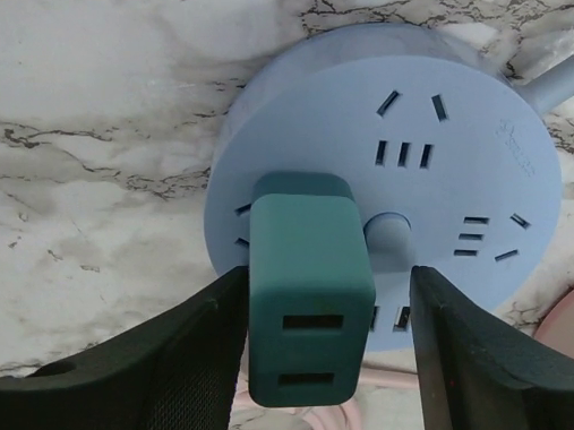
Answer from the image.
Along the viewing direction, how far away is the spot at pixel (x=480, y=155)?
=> Somewhere near 13.0 centimeters.
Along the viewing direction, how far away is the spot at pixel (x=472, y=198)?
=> Somewhere near 13.8 centimeters.
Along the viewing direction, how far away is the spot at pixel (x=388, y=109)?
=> Somewhere near 12.3 centimeters.
